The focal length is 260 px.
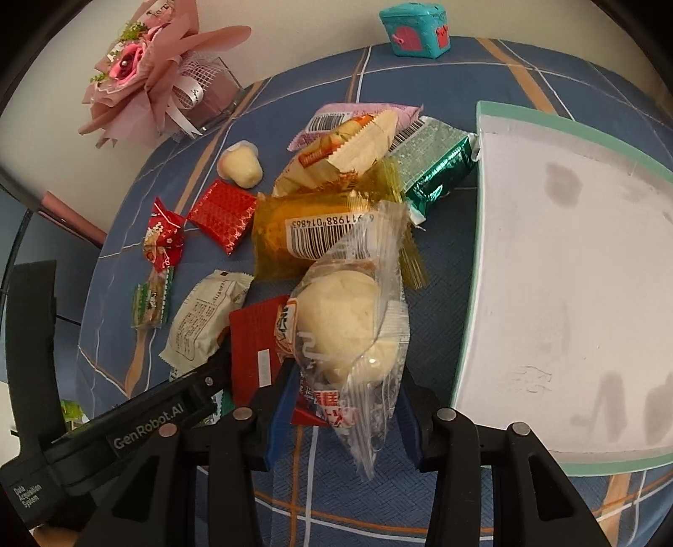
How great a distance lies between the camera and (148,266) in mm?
264

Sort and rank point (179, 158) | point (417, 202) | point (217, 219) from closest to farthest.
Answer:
point (417, 202) → point (217, 219) → point (179, 158)

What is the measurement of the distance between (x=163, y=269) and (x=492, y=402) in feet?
0.976

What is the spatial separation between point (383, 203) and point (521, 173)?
115 mm

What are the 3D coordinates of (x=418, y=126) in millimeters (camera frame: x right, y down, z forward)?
(50, -110, 136)

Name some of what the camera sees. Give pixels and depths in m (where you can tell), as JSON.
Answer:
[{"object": "teal box", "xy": [416, 25]}, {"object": "white steamed bun", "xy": [345, 328], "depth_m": 0.089}, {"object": "bouquet", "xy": [160, 67]}]

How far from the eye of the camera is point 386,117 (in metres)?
0.126

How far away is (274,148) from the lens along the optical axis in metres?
0.238

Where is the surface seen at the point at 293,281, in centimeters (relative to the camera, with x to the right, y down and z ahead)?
(-3.2, -1.0, 17.2)

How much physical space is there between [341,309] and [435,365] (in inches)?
2.67

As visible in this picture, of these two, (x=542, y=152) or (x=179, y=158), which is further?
(x=179, y=158)

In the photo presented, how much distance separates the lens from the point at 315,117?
0.600 ft

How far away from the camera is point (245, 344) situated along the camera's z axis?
14.1 cm

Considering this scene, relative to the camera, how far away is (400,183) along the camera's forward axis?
0.131 m

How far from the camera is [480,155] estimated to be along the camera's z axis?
0.112 meters

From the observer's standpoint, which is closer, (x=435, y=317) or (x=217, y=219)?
(x=435, y=317)

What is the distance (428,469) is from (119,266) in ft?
1.614

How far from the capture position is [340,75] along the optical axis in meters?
0.260
